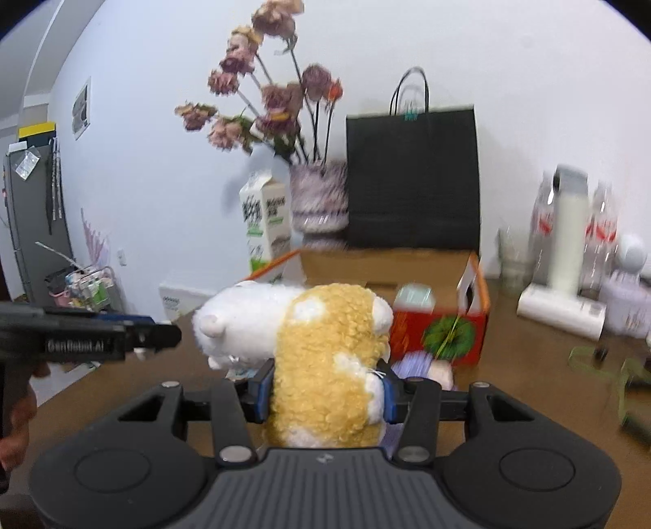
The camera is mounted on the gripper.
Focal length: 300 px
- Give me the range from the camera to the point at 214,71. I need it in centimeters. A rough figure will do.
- 48 centimeters
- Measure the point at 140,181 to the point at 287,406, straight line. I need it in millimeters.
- 1341 millimeters
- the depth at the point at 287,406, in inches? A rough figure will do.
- 4 inches
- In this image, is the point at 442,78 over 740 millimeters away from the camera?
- no
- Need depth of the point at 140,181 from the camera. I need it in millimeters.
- 1055 millimeters
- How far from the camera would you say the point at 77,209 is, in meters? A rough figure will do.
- 1.56 meters
